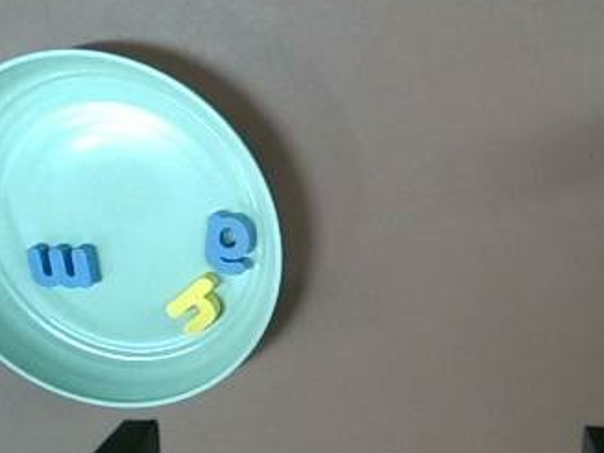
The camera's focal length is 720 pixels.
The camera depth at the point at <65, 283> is 16.9 in.
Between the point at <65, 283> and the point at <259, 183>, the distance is 5.4 in.
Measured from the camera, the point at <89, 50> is 14.2 in away.
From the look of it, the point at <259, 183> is 14.3 in from the camera.
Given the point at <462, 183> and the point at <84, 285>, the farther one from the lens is the point at <84, 285>.
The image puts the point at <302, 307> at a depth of 16.1 in.
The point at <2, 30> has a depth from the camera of 15.7 in.
